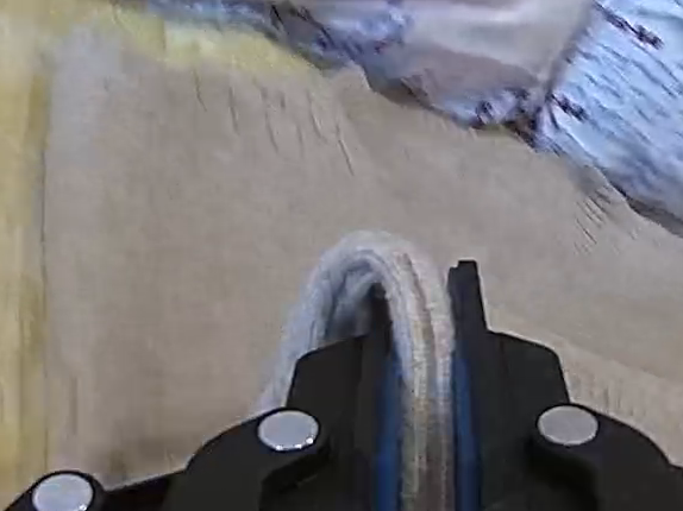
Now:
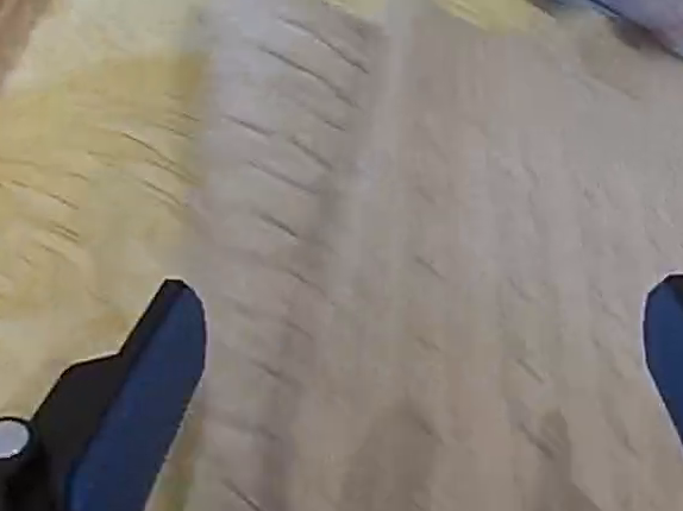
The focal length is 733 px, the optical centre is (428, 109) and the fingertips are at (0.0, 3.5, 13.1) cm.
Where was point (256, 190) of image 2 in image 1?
[82, 191]
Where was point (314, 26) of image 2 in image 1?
[132, 71]
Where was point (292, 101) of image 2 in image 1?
[111, 127]
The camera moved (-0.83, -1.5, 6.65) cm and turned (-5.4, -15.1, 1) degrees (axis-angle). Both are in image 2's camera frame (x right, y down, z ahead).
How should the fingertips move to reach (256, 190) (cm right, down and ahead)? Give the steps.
Match in image 1: (82, 191)
Lens distortion: significant, but it mostly cancels in the depth
With the camera's turn undone = (82, 191) rotated by (5.4, 15.1, -1) degrees = (299, 121)
Parallax in y = 121 - 190 = -69 px
Pixels from centre = 121 - 109 = 12 px
Depth = (focal length · move down - pixels from centre · move ahead) / parallax = (733 · (-1.5) - 12 · 6.65) / (-69) = (-1099.5 - 79.8) / (-69) = -1179.3 / (-69) = 17.1 cm
Right of the camera = (x - centre x) · depth / focal length = (256 - 428) · 17.1 / 733 = -4.0 cm
Down from the camera = (y - centre y) · depth / focal length = (190 - 109) · 17.1 / 733 = 1.9 cm
From the fingertips = (right, down, depth) - fingertips = (-4.0, 1.9, 17.1) - (0.0, 3.5, 13.1) = (-4.0, -1.6, 4.0) cm
Between the fingers? no
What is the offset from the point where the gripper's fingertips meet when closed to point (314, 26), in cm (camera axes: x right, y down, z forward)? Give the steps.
Match in image 1: (132, 71)
Lens distortion: too large to triangulate
Estimated depth ≈ 22.5 cm
Right of the camera = (x - centre x) · depth / focal length = (314 - 428) · 22.5 / 733 = -3.5 cm
Down from the camera = (y - centre y) · depth / focal length = (26 - 109) · 22.5 / 733 = -2.5 cm
From the fingertips = (right, down, depth) - fingertips = (-3.5, -2.5, 22.5) - (0.0, 3.5, 13.1) = (-3.5, -6.0, 9.4) cm
Between the fingers? no
